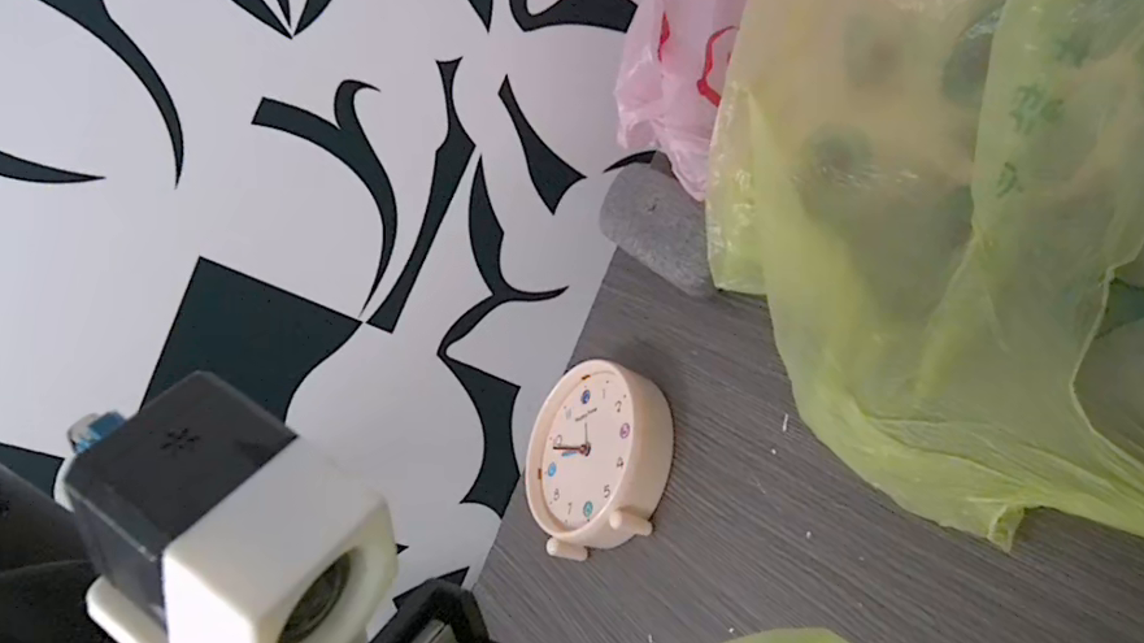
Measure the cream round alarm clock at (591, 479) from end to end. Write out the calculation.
Physical size ≈ 13.2 cm
Edge pixels: (567, 558), (626, 369)
Size in pixels = √((626 - 567)² + (558 - 369)²) = 198 px
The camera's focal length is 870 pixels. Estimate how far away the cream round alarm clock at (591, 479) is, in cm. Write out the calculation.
Distance = focal length × physical size / size in pixels = 870 × 13.2 / 198 = 58.0 cm
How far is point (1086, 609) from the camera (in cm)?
36.9
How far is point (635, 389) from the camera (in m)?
0.605
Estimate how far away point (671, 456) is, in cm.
59.9
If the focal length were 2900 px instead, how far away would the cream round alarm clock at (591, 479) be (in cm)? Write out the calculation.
Distance = focal length × physical size / size in pixels = 2900 × 13.2 / 198 = 193.3 cm
